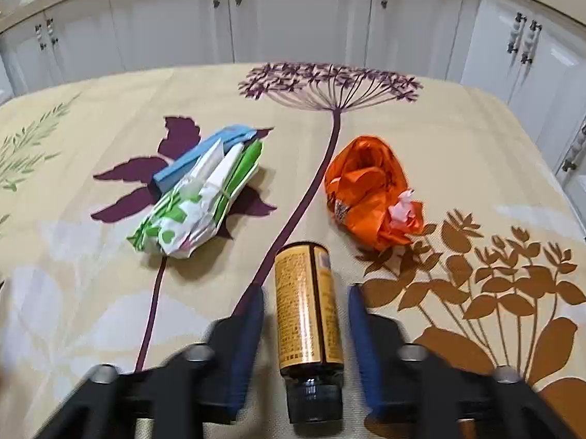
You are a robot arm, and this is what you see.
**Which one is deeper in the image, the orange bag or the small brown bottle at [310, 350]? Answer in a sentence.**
Out of the small brown bottle at [310, 350] and the orange bag, the one further from the camera is the orange bag.

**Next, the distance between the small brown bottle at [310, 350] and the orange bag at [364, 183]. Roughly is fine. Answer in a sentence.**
In the real scene, the small brown bottle at [310, 350] and the orange bag at [364, 183] are separated by 8 cm, point to point.

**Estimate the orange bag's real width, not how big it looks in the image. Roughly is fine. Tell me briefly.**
For the orange bag, the width is 4 cm.

